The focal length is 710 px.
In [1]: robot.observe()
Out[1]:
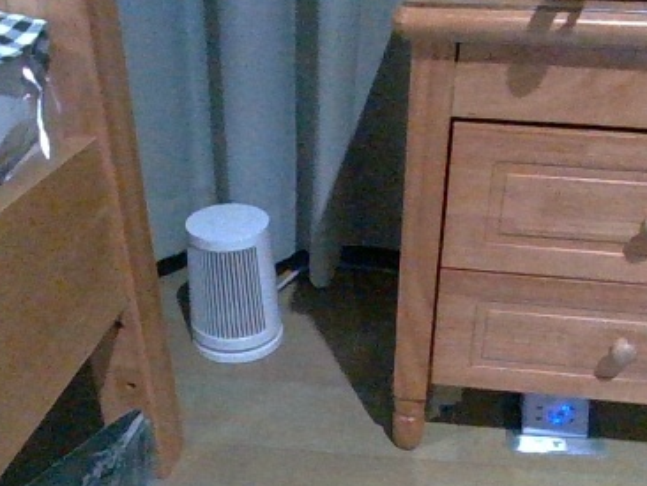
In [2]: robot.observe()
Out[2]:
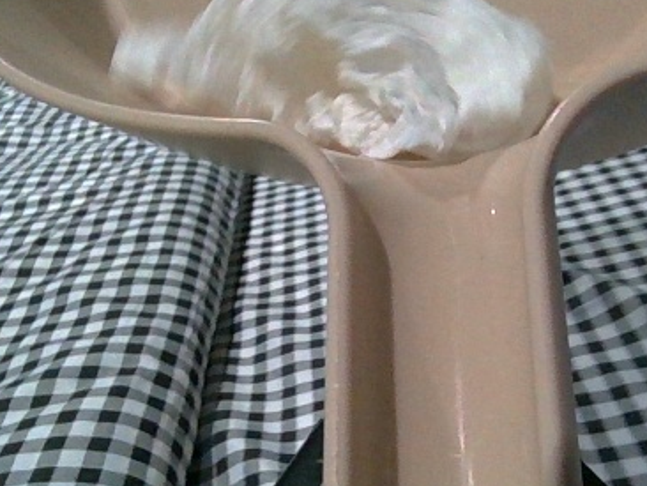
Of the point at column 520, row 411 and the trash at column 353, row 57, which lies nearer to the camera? point at column 520, row 411
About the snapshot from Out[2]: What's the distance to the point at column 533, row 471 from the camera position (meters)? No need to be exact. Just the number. 0.08
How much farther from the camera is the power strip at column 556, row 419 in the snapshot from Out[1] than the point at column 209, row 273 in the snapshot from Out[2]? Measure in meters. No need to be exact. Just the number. 0.27
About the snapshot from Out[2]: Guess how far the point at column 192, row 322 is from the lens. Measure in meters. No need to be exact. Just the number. 0.49
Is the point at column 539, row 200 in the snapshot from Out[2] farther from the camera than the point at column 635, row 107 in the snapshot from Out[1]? No
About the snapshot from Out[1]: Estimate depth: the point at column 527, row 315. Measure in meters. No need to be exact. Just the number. 0.70
